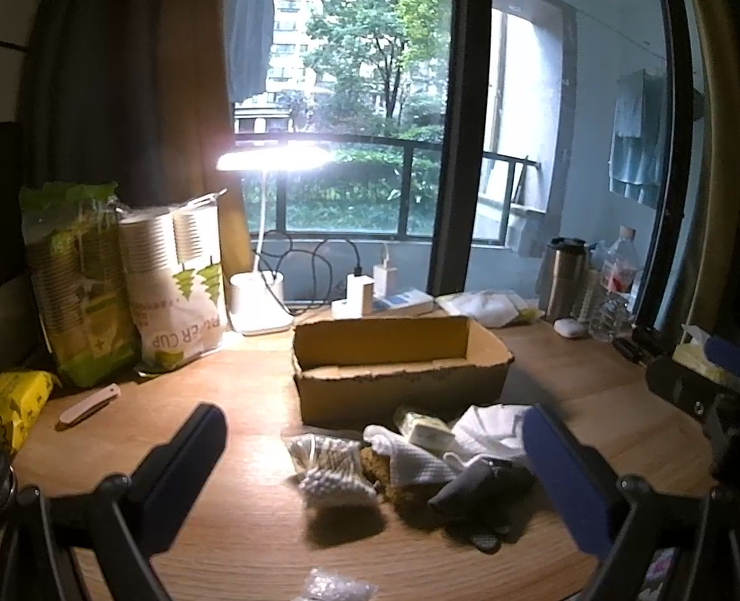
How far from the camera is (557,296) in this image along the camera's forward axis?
0.647m

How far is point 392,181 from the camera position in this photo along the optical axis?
761 mm

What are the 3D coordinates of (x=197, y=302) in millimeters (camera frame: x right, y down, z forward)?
(-230, 2, 442)

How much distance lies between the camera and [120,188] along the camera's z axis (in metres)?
0.442

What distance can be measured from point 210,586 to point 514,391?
0.429 m

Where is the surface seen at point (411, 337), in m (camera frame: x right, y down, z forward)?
(0.058, 0.052, 0.503)

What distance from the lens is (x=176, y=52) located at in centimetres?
38.5

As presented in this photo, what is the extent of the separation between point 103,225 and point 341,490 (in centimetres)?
40.0

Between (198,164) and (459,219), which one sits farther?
(459,219)

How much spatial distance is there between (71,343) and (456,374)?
18.57 inches

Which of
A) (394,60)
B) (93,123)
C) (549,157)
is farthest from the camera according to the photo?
(549,157)

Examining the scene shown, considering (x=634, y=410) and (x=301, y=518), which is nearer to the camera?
(x=301, y=518)

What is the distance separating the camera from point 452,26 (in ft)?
2.015

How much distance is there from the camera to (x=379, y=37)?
62.3 cm

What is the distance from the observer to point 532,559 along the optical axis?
0.224m

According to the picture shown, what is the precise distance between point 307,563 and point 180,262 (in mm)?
375

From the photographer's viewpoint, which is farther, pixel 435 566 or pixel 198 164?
pixel 198 164

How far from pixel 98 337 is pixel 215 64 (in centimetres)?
42.9

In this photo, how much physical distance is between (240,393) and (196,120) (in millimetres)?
407

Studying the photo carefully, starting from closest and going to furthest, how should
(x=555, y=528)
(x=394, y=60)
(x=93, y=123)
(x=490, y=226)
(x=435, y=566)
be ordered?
(x=435, y=566)
(x=555, y=528)
(x=93, y=123)
(x=394, y=60)
(x=490, y=226)

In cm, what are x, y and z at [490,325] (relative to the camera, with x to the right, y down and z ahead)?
(22.0, 4.6, 63.1)

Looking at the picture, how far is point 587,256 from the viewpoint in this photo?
62.7cm

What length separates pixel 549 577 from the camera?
20.3cm
